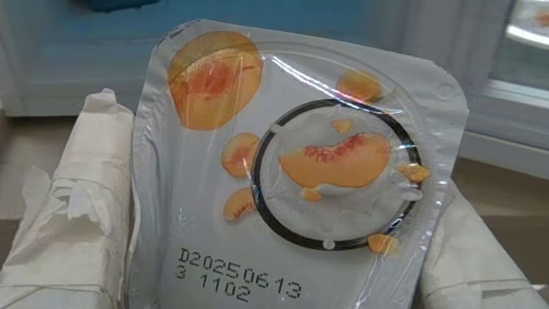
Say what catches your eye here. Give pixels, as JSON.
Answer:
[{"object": "cup", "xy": [292, 207]}]

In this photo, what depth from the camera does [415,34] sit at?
0.418 m

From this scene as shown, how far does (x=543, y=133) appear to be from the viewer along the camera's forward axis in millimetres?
432

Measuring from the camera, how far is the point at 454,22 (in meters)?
0.402

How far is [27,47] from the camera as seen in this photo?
0.481 meters

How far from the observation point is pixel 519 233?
46.2 cm

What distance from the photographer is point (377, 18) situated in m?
0.490

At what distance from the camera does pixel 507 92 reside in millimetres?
443

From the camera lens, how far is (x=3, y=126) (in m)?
0.503

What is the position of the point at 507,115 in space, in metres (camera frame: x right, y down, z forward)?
(0.167, -0.029, 0.437)
